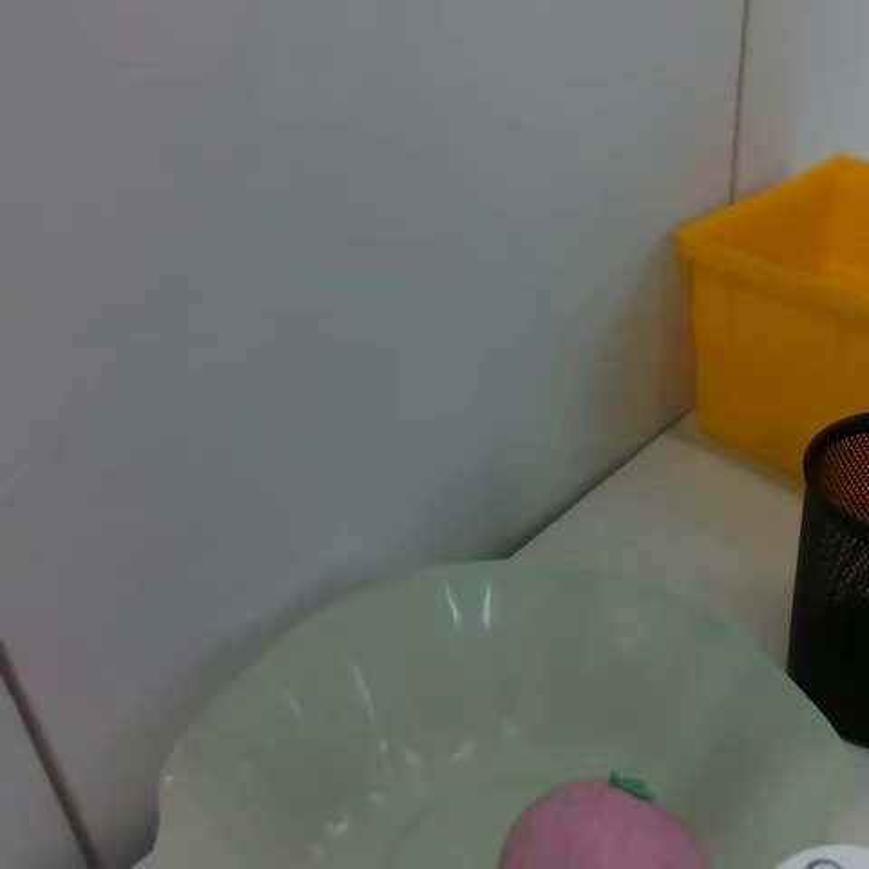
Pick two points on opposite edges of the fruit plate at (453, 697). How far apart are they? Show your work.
Physical size: about 20.4 cm
Edge pixels: (203, 715), (819, 715)
Apparent size = 819 - 203 = 616 px
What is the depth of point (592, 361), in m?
0.522
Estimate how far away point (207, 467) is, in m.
0.361
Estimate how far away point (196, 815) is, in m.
0.347
